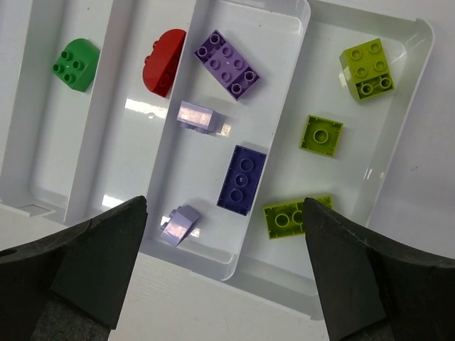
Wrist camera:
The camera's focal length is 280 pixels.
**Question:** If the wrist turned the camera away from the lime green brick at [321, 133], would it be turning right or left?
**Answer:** left

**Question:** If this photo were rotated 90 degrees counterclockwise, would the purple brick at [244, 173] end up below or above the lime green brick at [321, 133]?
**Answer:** below

